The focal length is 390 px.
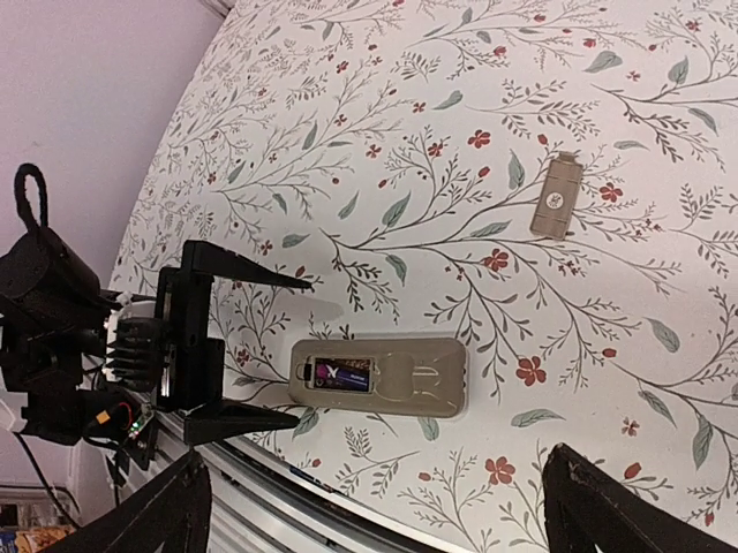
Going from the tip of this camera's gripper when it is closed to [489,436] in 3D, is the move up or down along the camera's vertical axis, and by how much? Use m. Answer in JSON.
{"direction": "down", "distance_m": 0.045}

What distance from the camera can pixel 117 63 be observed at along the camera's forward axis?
21.01 inches

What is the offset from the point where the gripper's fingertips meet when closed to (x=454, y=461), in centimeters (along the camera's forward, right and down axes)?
(12.8, 5.1, 6.4)

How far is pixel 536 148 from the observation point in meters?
0.248

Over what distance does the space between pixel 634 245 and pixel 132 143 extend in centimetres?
74.4

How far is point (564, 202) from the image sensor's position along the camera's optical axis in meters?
0.227

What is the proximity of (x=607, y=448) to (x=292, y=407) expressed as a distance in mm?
227

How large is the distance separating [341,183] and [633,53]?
0.267 meters

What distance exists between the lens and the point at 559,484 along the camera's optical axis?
0.081 meters

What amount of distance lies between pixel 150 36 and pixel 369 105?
562 millimetres

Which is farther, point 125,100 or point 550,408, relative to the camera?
point 125,100

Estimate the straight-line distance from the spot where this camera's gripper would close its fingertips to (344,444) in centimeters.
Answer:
18.6

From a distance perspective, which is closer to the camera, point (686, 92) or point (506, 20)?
point (686, 92)

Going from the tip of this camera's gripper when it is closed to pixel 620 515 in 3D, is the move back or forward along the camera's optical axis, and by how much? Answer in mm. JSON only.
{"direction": "back", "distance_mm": 38}

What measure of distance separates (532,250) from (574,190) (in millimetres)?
49

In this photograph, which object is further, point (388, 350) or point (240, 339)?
point (240, 339)

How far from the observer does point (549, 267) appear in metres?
0.225

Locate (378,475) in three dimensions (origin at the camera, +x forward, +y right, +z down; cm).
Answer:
(24.3, 0.5, 13.7)

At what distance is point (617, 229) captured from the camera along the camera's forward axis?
20.7 centimetres

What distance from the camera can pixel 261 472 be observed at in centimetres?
29.8

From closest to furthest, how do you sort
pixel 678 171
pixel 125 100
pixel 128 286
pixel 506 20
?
pixel 678 171, pixel 506 20, pixel 128 286, pixel 125 100

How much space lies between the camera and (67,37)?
17.35 inches

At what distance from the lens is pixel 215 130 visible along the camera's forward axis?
1.598ft

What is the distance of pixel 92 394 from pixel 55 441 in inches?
3.12

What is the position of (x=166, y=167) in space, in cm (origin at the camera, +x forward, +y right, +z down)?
(54.2, -31.9, -16.6)

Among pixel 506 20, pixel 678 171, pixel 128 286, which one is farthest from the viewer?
pixel 128 286

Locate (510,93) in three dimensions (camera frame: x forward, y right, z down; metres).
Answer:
(0.270, 0.108, -0.139)
